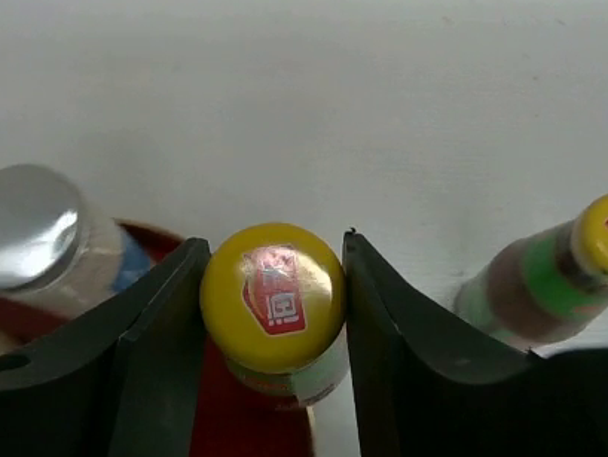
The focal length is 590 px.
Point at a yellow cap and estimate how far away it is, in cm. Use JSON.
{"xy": [274, 282], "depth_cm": 12.4}
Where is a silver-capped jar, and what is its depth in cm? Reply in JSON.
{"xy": [33, 243], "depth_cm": 25.2}
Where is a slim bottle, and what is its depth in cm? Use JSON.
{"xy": [558, 277], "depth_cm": 23.3}
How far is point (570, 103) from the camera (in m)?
0.43
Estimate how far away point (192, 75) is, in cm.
46.1
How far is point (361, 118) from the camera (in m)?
0.44
